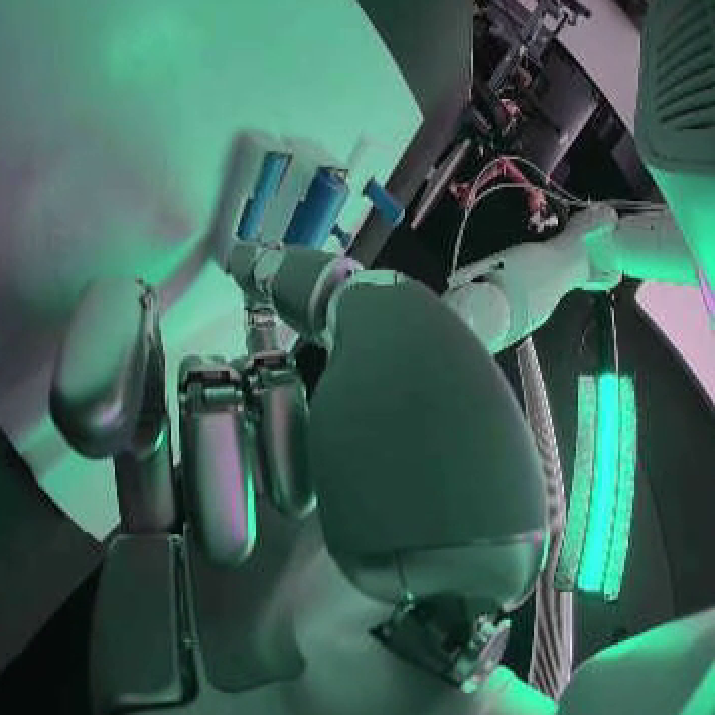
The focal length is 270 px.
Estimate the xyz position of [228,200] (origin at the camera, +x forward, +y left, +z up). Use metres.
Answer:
(0.103, 0.057, 0.056)

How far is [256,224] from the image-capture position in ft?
0.370

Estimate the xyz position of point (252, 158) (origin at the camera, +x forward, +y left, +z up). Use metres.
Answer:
(0.091, 0.041, 0.064)

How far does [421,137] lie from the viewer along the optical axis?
332 mm

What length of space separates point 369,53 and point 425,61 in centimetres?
10.5

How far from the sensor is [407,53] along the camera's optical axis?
5.71 inches

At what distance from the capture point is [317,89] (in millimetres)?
103

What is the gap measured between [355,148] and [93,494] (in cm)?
28.8

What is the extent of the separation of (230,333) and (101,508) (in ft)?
0.564

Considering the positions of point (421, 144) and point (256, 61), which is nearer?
point (256, 61)

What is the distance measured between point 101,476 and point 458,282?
0.443 metres

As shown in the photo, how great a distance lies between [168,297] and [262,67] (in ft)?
0.301

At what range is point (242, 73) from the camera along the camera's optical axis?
67 mm

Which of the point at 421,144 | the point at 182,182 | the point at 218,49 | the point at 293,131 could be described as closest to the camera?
the point at 218,49

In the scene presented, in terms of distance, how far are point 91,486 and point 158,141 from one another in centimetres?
18.8

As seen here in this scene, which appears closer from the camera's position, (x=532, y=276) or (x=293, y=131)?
(x=293, y=131)

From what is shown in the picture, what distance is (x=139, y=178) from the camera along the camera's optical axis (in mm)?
59

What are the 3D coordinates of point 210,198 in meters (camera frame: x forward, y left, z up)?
(0.094, 0.061, 0.053)

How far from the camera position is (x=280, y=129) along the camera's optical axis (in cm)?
10.3

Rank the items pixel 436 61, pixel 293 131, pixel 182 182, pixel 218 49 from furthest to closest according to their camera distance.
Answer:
pixel 436 61 → pixel 293 131 → pixel 182 182 → pixel 218 49

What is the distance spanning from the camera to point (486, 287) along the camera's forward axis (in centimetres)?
35.5

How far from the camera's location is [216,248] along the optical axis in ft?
0.387

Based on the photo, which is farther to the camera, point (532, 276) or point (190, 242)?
point (532, 276)
